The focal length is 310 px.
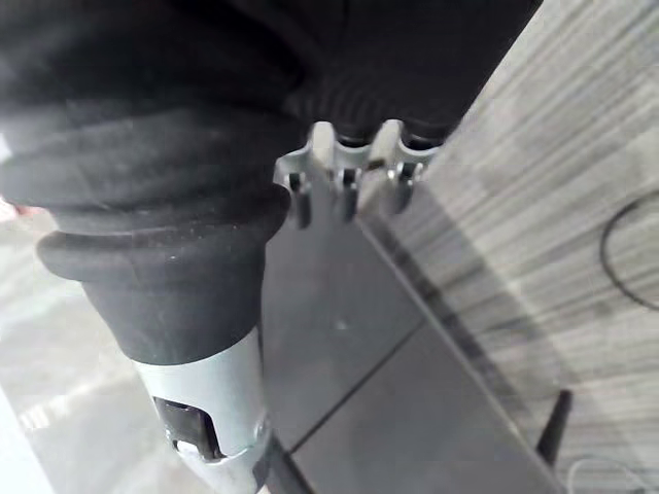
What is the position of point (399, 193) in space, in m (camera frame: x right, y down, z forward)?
(0.046, -0.039, 0.187)

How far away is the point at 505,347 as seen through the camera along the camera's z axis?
0.742 m

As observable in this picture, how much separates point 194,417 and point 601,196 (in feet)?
2.185

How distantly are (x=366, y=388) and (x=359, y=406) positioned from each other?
0.025m

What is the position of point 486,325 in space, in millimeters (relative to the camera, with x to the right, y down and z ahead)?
(397, 159, 755)

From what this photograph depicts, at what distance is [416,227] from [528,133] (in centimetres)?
30.3

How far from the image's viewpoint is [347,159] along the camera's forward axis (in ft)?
0.512

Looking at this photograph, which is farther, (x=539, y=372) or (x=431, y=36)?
(x=539, y=372)

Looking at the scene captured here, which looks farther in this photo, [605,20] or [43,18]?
[605,20]

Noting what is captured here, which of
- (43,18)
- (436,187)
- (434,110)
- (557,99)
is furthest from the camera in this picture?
(436,187)

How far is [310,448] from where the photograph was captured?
0.358 meters

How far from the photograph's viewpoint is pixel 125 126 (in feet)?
0.147

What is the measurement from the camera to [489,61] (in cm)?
7.4

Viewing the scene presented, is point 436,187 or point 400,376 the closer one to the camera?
point 400,376

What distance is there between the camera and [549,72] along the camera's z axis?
49.2 centimetres

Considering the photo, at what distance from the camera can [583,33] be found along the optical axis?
447 millimetres

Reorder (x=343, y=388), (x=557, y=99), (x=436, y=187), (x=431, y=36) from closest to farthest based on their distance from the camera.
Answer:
(x=431, y=36), (x=343, y=388), (x=557, y=99), (x=436, y=187)

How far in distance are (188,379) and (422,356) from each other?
1.574 feet

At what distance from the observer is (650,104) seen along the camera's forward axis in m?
0.427

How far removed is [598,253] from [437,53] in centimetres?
65.9

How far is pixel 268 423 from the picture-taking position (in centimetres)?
9.2

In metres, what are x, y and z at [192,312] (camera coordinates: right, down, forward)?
(-0.025, 0.010, 0.060)

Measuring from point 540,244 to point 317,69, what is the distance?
0.682m
